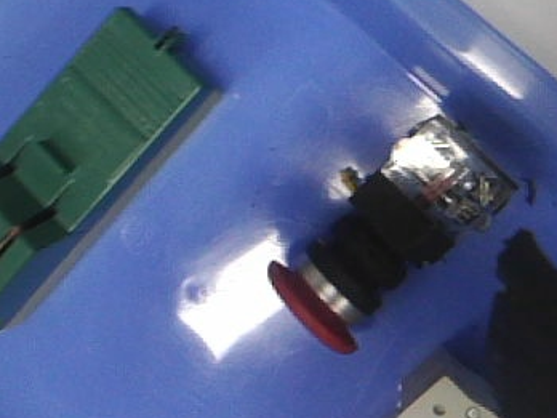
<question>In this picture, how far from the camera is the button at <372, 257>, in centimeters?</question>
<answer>24.1 cm</answer>
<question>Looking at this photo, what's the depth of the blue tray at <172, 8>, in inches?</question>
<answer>10.9 in</answer>
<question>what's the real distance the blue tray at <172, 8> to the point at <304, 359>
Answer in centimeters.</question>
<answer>13.2 cm</answer>
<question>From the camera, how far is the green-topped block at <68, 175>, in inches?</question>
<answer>10.1 in</answer>
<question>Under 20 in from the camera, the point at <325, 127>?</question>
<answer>Yes</answer>
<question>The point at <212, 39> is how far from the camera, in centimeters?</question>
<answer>27.6 cm</answer>
